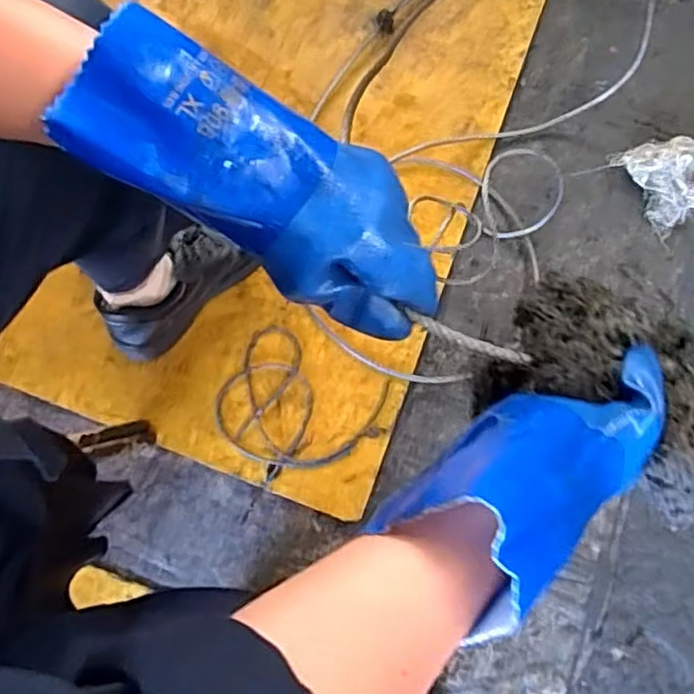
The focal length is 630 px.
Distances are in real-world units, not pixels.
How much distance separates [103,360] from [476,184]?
1.836ft

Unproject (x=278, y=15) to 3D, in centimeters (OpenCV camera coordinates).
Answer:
(-10.7, -52.8, 94.5)

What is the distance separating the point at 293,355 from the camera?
853 millimetres

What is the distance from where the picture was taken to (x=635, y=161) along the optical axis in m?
0.84

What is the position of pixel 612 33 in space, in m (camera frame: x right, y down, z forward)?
(0.418, -0.493, 0.904)

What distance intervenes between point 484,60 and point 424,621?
84.8cm

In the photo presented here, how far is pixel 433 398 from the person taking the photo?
0.84 meters

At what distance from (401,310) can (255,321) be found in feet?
1.75

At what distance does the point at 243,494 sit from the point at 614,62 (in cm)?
82.0

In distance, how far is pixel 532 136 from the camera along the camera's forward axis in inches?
34.93

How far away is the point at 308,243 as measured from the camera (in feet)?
1.07

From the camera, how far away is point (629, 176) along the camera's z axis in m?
0.86

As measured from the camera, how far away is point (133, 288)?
0.73 meters

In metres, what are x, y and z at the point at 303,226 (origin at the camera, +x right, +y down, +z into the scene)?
(-0.022, -0.064, 0.325)

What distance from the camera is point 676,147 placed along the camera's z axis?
0.82m

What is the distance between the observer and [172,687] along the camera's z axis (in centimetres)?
26.6
